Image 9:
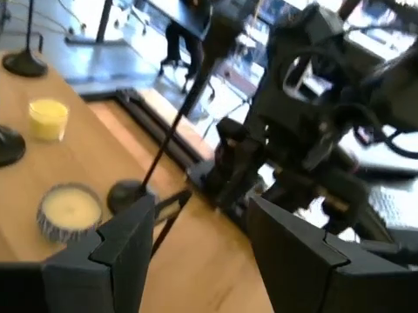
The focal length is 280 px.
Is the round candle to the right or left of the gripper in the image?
left
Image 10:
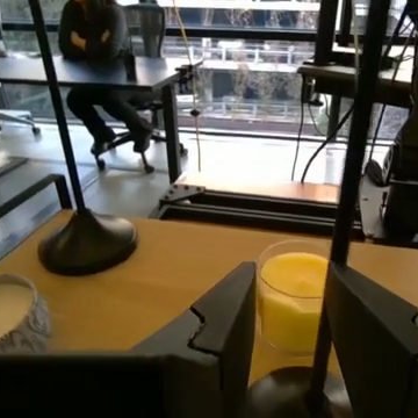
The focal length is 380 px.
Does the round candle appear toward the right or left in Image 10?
right
